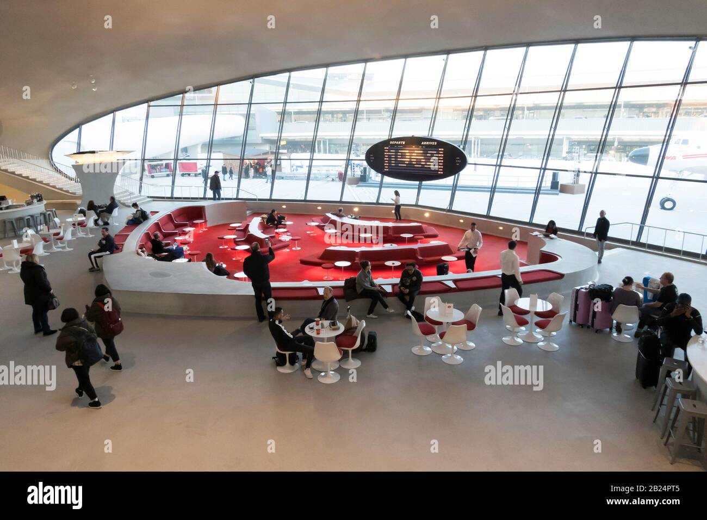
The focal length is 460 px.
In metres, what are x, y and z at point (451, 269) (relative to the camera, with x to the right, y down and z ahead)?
(2.84, 0.27, 13.30)

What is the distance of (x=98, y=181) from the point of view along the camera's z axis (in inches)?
704

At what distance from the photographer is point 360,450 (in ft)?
16.3

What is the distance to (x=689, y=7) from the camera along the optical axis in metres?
9.92

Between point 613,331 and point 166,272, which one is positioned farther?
point 166,272

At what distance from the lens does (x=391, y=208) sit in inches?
784

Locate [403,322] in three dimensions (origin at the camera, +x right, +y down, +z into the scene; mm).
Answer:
(918, 1158, 8492)

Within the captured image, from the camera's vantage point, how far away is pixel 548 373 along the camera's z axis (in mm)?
6578

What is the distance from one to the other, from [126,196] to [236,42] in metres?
9.76

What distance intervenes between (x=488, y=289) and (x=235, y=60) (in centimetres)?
1290

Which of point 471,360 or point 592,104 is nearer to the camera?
point 471,360

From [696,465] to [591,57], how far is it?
13.5 meters

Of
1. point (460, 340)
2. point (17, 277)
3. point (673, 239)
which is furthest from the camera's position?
point (673, 239)

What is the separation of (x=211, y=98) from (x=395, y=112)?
9045 millimetres

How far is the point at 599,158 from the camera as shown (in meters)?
14.2

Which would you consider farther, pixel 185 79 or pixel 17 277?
pixel 185 79

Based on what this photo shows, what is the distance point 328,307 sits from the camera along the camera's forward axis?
729 cm

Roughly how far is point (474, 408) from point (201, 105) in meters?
20.8

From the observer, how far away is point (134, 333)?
7992 mm

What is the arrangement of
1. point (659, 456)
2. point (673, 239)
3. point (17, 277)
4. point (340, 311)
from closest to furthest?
point (659, 456) → point (340, 311) → point (17, 277) → point (673, 239)

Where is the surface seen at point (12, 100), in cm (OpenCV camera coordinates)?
(-1215, -569, 1642)

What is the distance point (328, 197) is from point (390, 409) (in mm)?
20789

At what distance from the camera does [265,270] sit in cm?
814
